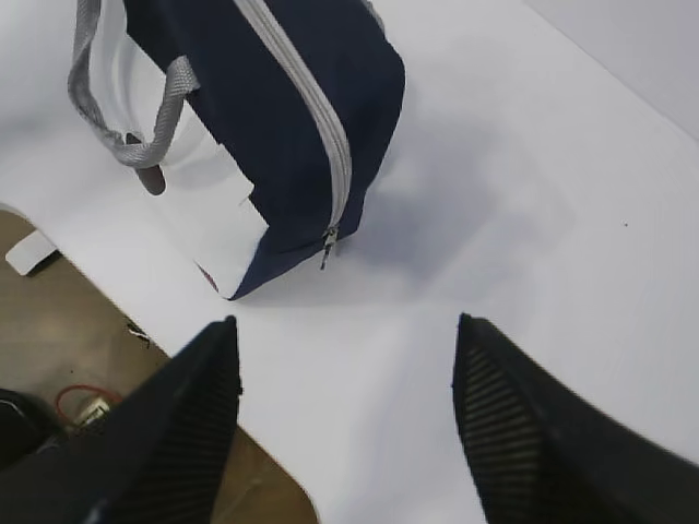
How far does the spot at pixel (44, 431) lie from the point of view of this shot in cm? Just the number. 95.4
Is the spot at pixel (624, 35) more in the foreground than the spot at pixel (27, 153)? no
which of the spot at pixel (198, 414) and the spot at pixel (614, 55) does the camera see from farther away spot at pixel (614, 55)
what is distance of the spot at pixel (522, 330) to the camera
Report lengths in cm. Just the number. 49.0
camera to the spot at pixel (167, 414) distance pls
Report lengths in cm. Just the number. 8.0
